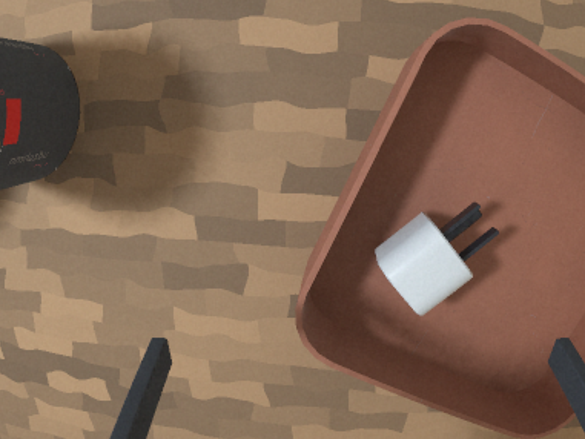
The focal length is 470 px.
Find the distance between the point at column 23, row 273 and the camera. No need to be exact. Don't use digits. twenty-two centimetres
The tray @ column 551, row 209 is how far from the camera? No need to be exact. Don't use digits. eighteen centimetres
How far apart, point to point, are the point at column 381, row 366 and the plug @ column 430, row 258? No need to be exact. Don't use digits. five centimetres
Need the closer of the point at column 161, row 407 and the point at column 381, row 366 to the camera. the point at column 381, row 366
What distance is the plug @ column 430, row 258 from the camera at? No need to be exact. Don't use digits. sixteen centimetres
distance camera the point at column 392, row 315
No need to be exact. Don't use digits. twenty centimetres
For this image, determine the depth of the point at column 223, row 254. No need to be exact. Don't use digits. twenty-one centimetres
